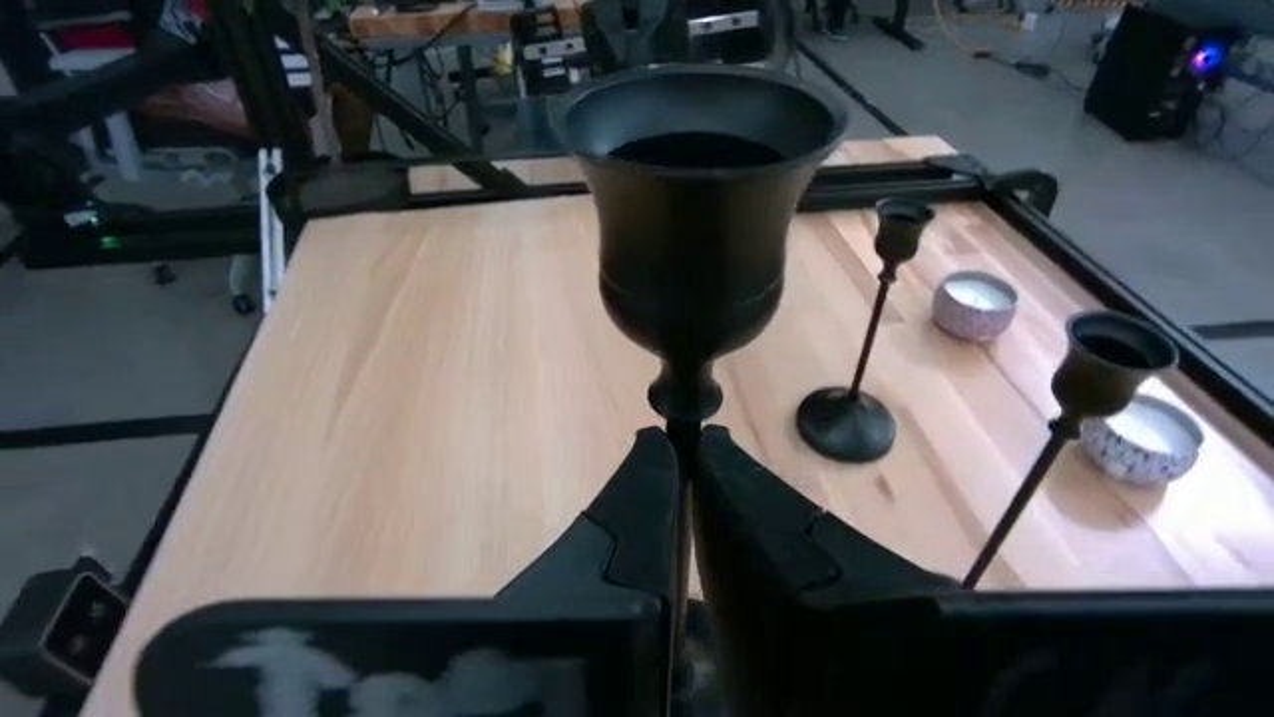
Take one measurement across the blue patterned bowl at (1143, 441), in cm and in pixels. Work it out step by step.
Physical size ≈ 6.5 cm
Edges: (1098, 465), (1191, 420)
Size in the image = √((1191 - 1098)² + (465 - 420)²) = 103 px
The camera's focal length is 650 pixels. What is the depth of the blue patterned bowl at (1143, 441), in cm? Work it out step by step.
Distance = focal length · physical size / size in the image = 650 · 6.5 / 103 = 41.0 cm
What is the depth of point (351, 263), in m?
0.36
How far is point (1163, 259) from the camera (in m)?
2.16
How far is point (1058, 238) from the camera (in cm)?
63.4
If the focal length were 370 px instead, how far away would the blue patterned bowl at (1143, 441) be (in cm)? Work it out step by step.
Distance = focal length · physical size / size in the image = 370 · 6.5 / 103 = 23.3 cm
